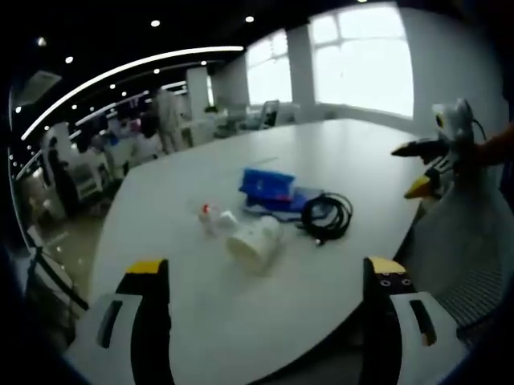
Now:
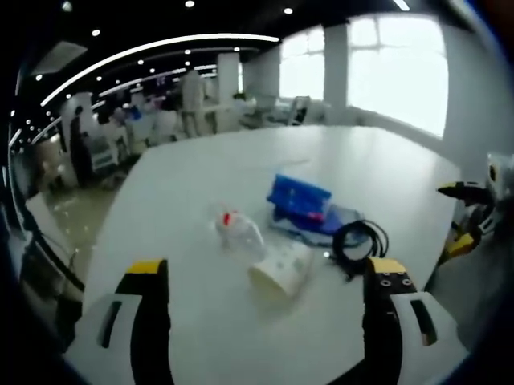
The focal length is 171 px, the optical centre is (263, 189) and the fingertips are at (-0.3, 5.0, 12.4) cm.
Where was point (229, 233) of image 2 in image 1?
[210, 222]
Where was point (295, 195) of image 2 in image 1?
[263, 183]
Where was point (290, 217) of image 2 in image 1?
[261, 202]
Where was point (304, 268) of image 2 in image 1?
[274, 235]
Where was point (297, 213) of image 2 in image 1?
[266, 198]
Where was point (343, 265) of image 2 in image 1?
[313, 233]
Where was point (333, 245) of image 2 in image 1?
[302, 218]
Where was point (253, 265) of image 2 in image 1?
[229, 236]
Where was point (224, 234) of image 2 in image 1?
[207, 223]
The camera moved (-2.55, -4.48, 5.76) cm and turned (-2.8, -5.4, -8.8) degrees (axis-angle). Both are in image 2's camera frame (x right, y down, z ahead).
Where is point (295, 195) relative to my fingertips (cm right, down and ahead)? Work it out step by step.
In image 1: (263, 183)
Lens distortion: small
Without the rotation = (263, 183) rotated by (2.8, 5.4, 8.8) degrees = (281, 176)
Parallax in y = 176 - 195 = -19 px
Pixels from centre = 176 - 189 = -13 px
Depth = (focal length * move down - pixels from centre * move ahead) / parallax = (171 * (-4.48) - (-13) * 5.76) / (-19) = (-766.08 - (-74.88)) / (-19) = -691.2 / (-19) = 36.4 cm
Right of the camera = (x - centre x) * depth / focal length = (295 - 263) * 36.4 / 171 = 6.8 cm
Down from the camera = (y - centre y) * depth / focal length = (195 - 189) * 36.4 / 171 = 1.3 cm
From the fingertips = (right, down, depth) - fingertips = (6.8, 1.3, 36.4) - (-0.3, 5.0, 12.4) = (7.1, -3.7, 24.0) cm
Between the fingers? no
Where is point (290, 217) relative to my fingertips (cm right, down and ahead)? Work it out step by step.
In image 1: (261, 202)
Lens distortion: small
Without the rotation = (261, 202) rotated by (2.8, 5.4, 8.8) degrees = (276, 194)
Parallax in y = 194 - 217 = -23 px
Pixels from centre = 194 - 189 = 5 px
Depth = (focal length * move down - pixels from centre * move ahead) / parallax = (171 * (-4.48) - 5 * 5.76) / (-23) = (-766.08 - 28.8) / (-23) = -794.88 / (-23) = 34.6 cm
Right of the camera: about 5.5 cm
Down from the camera: about 5.9 cm
From the fingertips = (right, down, depth) - fingertips = (5.5, 5.9, 34.6) - (-0.3, 5.0, 12.4) = (5.8, 0.9, 22.2) cm
Between the fingers? no
